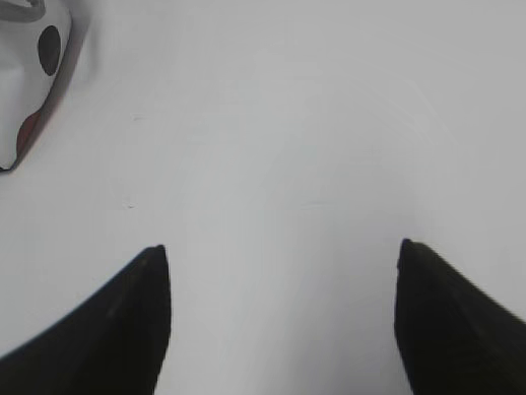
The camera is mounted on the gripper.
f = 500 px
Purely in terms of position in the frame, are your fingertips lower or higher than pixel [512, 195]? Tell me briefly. The fingertips are lower in the frame.
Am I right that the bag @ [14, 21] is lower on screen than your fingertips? No.
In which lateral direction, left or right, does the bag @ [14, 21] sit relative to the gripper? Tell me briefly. Measured against the claw, the bag @ [14, 21] lies left.
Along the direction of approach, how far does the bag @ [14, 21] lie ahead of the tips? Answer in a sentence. Only counting the approach direction, the bag @ [14, 21] is forward of the fingertip plane by 0.322 metres.
